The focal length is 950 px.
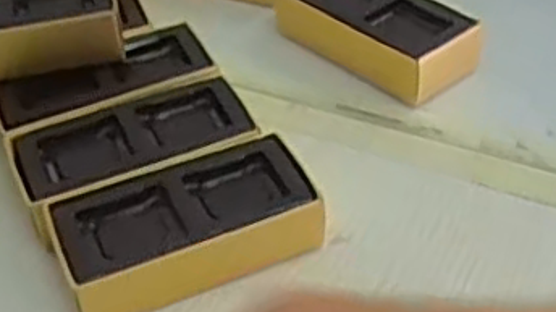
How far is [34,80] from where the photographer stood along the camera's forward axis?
0.50 m

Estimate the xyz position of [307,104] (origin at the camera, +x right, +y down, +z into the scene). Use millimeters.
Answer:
(17, -29, 530)

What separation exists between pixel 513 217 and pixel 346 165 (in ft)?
0.28

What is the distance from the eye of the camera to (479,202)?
460 mm

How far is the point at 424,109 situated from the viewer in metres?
0.51

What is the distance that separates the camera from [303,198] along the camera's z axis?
0.42 meters

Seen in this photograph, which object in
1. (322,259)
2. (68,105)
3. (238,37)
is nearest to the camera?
(322,259)

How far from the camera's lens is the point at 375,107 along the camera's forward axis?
521mm

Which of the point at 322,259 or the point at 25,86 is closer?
the point at 322,259

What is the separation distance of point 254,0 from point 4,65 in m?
0.17

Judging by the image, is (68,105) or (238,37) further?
(238,37)

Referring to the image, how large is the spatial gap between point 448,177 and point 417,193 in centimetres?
2.0

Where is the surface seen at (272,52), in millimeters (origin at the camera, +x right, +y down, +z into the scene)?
(-3, -62, 566)

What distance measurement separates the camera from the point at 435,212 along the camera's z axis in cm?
45.6

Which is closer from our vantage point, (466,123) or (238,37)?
(466,123)

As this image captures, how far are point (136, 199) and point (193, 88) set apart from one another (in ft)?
0.26

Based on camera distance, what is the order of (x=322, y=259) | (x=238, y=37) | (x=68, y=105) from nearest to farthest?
(x=322, y=259) → (x=68, y=105) → (x=238, y=37)

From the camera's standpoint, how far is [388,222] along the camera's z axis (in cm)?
45.4

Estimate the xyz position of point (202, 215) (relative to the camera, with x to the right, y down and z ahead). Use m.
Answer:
(-0.034, 0.027, 0.427)

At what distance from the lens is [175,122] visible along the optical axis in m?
0.48

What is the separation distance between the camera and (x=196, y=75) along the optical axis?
492mm

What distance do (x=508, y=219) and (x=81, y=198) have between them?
200 millimetres

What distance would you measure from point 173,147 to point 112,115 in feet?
0.12
